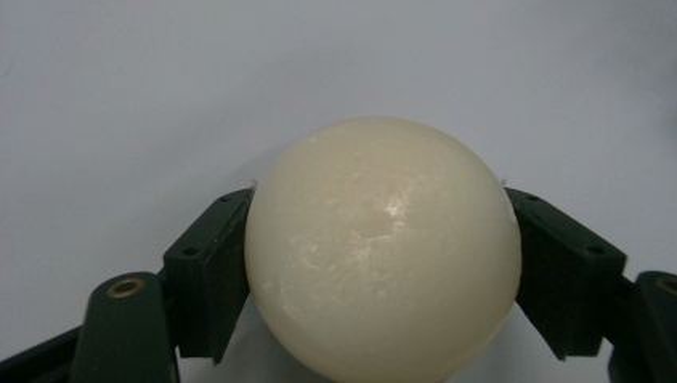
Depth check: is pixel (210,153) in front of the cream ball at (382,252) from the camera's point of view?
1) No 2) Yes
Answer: 1) No
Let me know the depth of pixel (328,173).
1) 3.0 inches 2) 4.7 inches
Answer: 1) 3.0 inches
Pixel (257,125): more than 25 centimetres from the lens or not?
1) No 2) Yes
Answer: 1) No
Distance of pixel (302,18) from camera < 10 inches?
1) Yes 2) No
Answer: 1) Yes
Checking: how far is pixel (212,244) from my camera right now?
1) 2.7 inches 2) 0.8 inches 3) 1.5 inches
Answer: 1) 2.7 inches
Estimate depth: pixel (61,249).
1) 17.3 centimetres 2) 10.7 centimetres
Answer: 2) 10.7 centimetres
